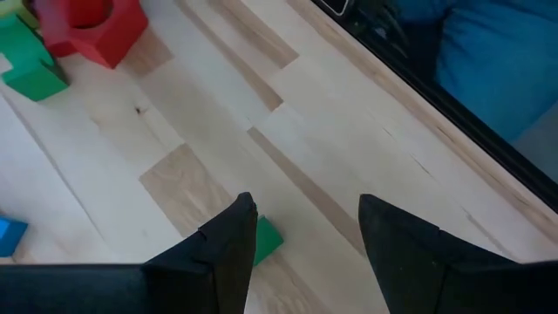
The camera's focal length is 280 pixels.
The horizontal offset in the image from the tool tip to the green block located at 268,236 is 2.0 centimeters to the left.
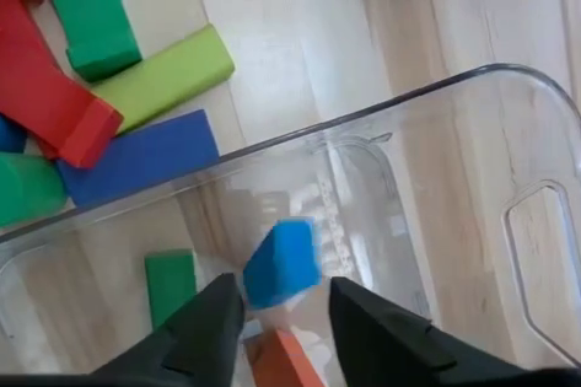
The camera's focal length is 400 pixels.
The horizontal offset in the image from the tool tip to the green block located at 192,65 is 3.8 centimeters to the left.
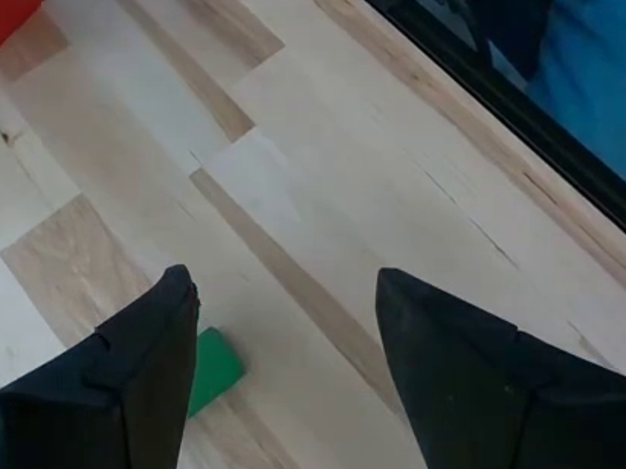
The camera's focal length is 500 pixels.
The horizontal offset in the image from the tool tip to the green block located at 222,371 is 1.8 centimeters to the left.
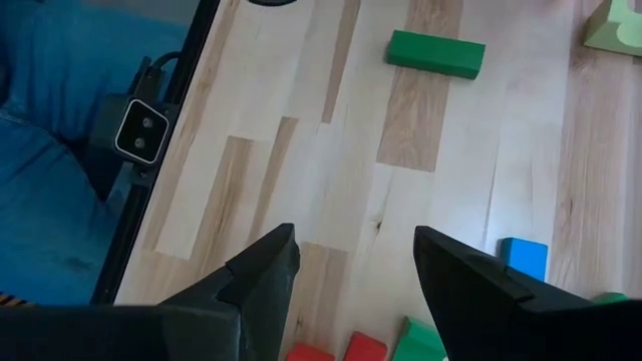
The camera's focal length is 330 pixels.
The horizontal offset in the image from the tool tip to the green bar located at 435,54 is 7.7 centimeters to the right.
